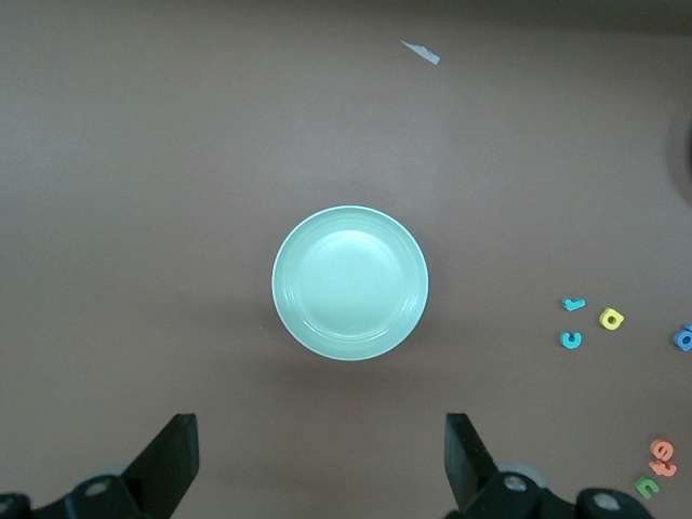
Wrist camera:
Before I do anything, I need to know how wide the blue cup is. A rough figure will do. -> The camera can't see the blue cup from here.
